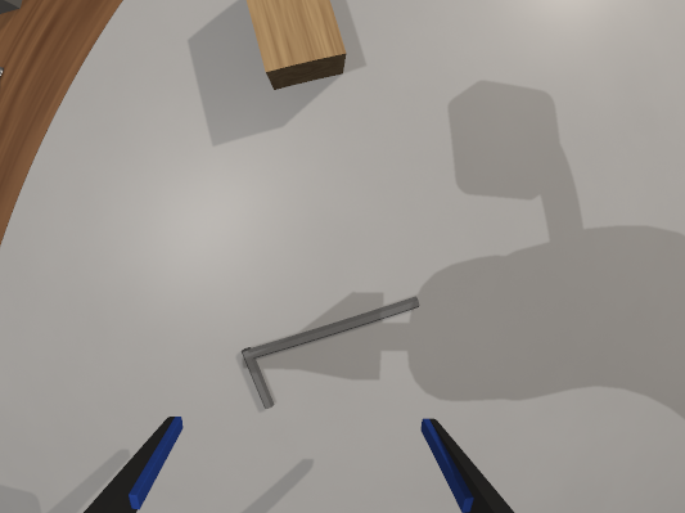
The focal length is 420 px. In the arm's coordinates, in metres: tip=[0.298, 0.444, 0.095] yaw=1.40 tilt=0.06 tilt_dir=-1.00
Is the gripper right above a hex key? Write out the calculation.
Hex key: pixel (314, 336)
Where the gripper would land: (307, 369)
Gap right in the image ≈ 0.002 m
Gap up in the image ≈ 0.017 m
Image right, in the arm's axes = (cos(yaw), sin(yaw)) = (cos(1.40), sin(1.40)) = (0.170, 0.985)
Image up, in the arm's axes = (-sin(yaw), cos(yaw)) = (-0.985, 0.170)
Move = gap right · image right + gap up · image up = 0.002 · (0.170, 0.985) + 0.017 · (-0.985, 0.170) = (-0.016, 0.005) m
Goal = tip + move = (0.298, 0.444) + (-0.016, 0.005) = (0.282, 0.449) m
Length of the move = √((-0.016)² + 0.005²) = 0.017 m
Lined up (within 0.02 m)? 0.017 < 0.02, so yes
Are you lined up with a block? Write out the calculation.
Block: pixel (294, 30)
Where the gripper would land: (307, 369)
Gap right in the image ≈ -0.004 m
Gap up in the image ≈ 0.127 m
Image right, in the arm's axes = (cos(yaw), sin(yaw)) = (cos(1.40), sin(1.40)) = (0.170, 0.985)
Image up, in the arm's axes = (-sin(yaw), cos(yaw)) = (-0.985, 0.170)
Move = gap right · image right + gap up · image up = -0.004 · (0.170, 0.985) + 0.127 · (-0.985, 0.170) = (-0.126, 0.018) m
Goal = tip + move = (0.298, 0.444) + (-0.126, 0.018) = (0.172, 0.462) m
Length of the move = √((-0.126)² + 0.018²) = 0.127 m
Lined up (within 0.02 m)? 0.127 ≥ 0.02, so no
